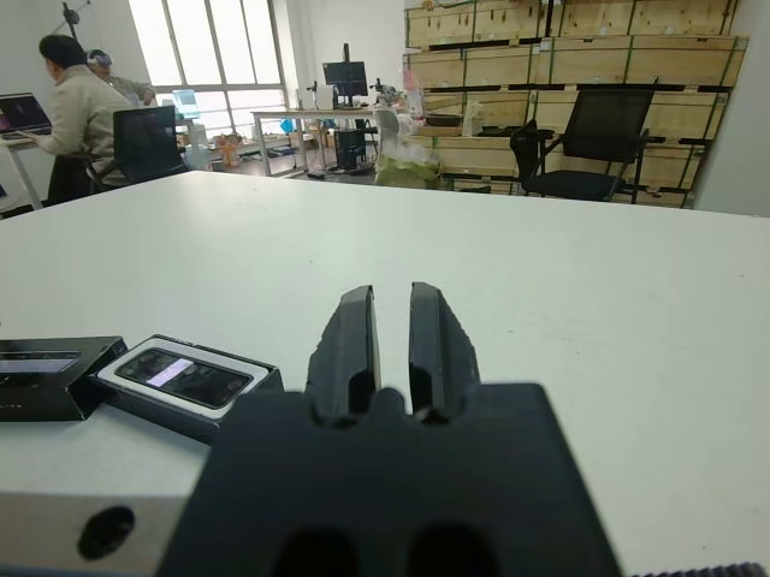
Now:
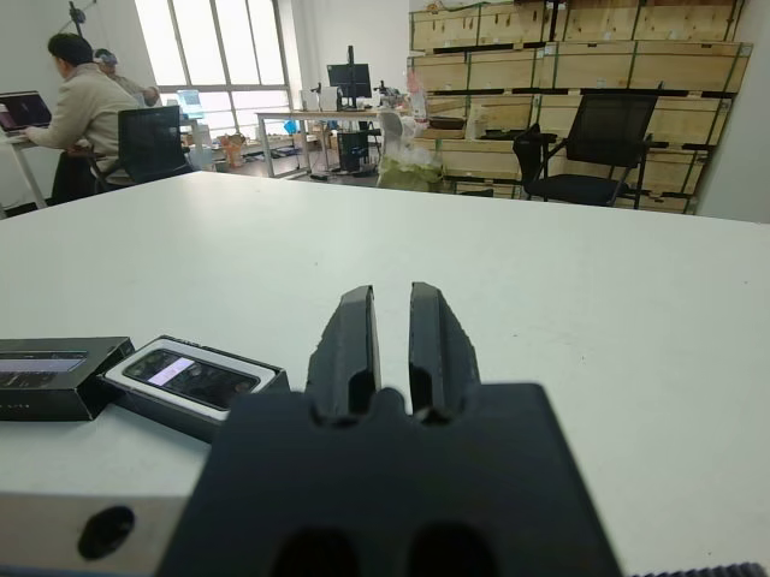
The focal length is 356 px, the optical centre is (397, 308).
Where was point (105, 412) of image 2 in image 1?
[97, 412]
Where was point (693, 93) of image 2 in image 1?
[689, 87]
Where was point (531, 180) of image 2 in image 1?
[528, 177]
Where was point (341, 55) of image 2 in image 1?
[336, 53]
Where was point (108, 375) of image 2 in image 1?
[101, 375]
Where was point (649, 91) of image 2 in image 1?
[645, 86]
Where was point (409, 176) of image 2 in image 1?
[406, 173]
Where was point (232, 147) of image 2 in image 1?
[229, 146]
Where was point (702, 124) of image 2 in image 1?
[698, 118]
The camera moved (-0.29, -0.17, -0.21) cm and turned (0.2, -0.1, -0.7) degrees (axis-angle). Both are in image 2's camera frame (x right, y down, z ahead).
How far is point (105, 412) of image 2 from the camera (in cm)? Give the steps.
Match in image 1: (97, 412)
Lens distortion: small
With the camera's turn undone = (97, 412) rotated by (-0.2, 0.1, 0.7) degrees = (97, 410)
Parallax in x = 97 - 105 = -8 px, too small to triangulate
Depth ≈ 21.9 cm
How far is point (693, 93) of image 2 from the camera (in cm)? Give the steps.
Match in image 1: (689, 87)
Lens distortion: small
With the camera's turn undone = (689, 87) rotated by (-0.2, 0.1, 0.7) degrees = (692, 92)
Parallax in x = 692 - 693 = -1 px, too small to triangulate
Depth ≈ 208.5 cm
